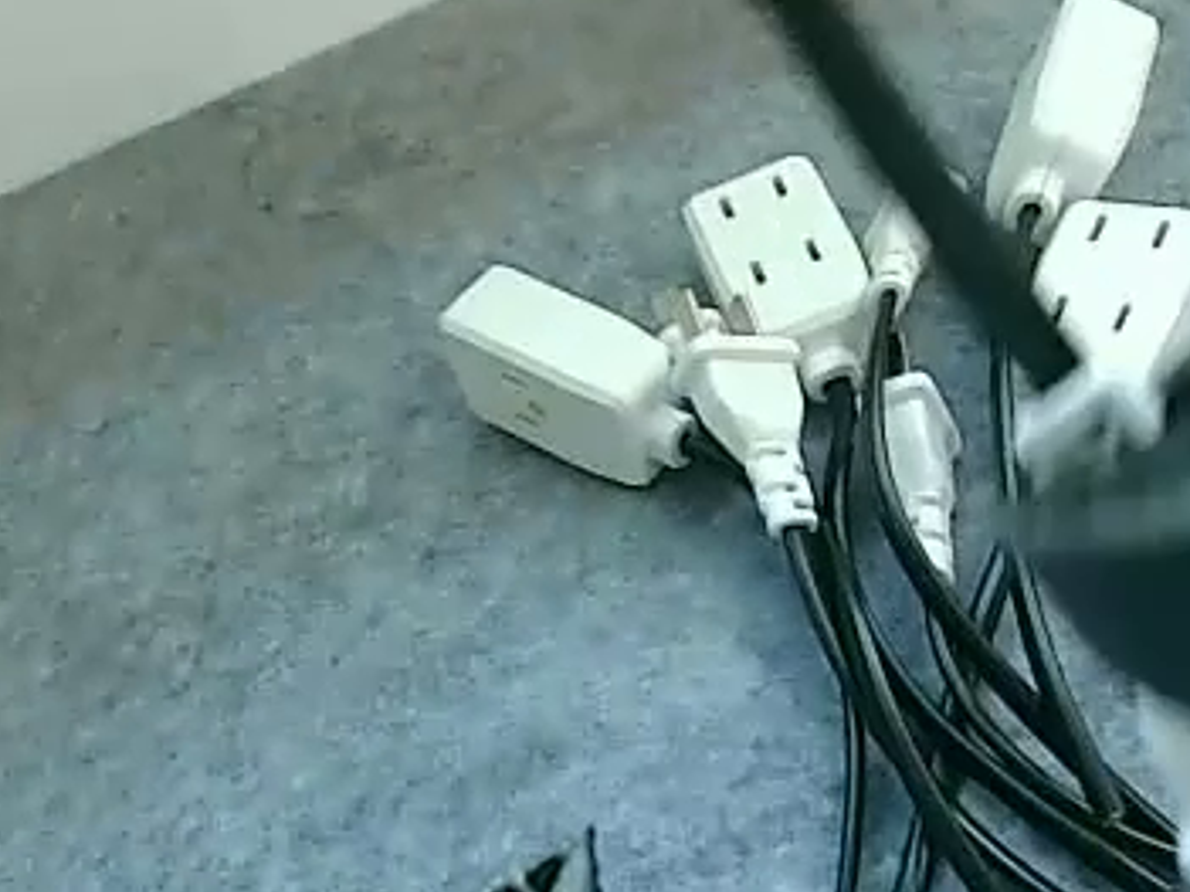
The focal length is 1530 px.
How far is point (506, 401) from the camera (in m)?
0.313
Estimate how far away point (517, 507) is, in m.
0.315
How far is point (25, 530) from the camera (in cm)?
35.1
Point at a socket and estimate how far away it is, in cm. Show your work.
Pixel: (564, 374)
Endpoints: (532, 447), (600, 310)
Size in the image = sqrt((600 - 532)^2 + (447 - 310)^2) = 153 px
Physical size: about 3.1 cm
Depth = focal length * physical size / size in the image = 1530 * 3.1 / 153 = 31.0 cm
